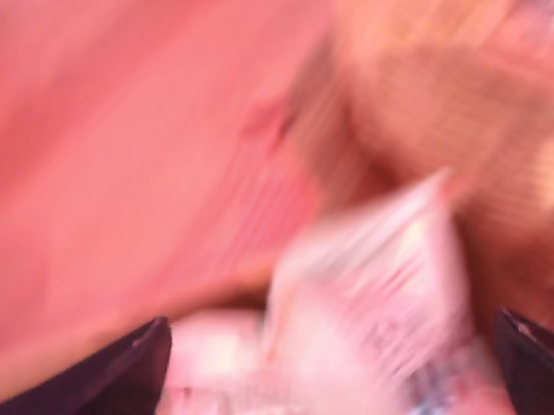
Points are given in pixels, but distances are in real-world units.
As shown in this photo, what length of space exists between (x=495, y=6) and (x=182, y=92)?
190 millimetres

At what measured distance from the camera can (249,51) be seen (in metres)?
0.322

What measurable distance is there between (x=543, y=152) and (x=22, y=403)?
0.153 m

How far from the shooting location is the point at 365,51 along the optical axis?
8.45 inches

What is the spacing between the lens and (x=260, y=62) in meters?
0.316

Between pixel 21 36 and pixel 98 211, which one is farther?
pixel 21 36

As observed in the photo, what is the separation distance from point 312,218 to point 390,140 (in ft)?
0.177

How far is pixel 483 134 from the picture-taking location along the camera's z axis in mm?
178

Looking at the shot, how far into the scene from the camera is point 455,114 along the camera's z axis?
0.595 ft

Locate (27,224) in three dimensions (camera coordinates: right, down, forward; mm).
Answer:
(-115, 8, 262)

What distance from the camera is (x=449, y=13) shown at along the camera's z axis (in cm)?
16.3

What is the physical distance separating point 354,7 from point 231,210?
0.348ft

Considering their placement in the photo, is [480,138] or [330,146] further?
[330,146]

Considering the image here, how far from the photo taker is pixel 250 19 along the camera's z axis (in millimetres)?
338

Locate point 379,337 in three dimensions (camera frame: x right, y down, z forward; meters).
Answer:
(0.029, 0.036, 0.150)

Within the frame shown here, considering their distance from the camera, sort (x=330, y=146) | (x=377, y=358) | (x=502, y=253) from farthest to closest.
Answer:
(x=330, y=146) → (x=502, y=253) → (x=377, y=358)

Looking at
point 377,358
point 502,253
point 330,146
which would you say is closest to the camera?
point 377,358

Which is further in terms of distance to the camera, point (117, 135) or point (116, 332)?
point (117, 135)

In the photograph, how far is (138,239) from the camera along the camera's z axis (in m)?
0.254

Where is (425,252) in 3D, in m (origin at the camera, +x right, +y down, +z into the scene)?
(0.044, 0.013, 0.158)

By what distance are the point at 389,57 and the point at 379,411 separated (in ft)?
0.401

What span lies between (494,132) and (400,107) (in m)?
0.042

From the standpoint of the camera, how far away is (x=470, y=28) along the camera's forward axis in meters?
0.158
